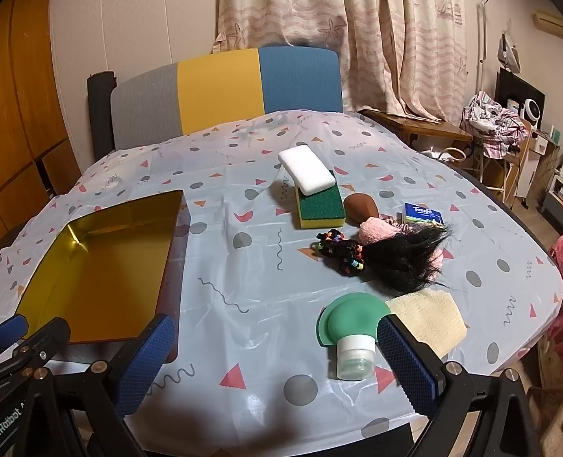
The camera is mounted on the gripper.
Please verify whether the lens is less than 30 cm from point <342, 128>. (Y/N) N
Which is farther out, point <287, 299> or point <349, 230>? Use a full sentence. Comparing point <349, 230> and point <287, 299>, the more distant object is point <349, 230>.
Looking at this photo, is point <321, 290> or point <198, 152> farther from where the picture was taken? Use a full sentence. For point <321, 290> versus point <198, 152>, the deeper object is point <198, 152>.
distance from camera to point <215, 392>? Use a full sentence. In camera coordinates, point <215, 392> has a depth of 17.8 cm.
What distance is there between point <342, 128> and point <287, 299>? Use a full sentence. A straight line from point <342, 128> to point <287, 299> would be 62.4 cm long.
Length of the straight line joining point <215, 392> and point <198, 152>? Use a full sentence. The estimated distance from point <198, 152> to point <215, 392> is 67.5 cm.
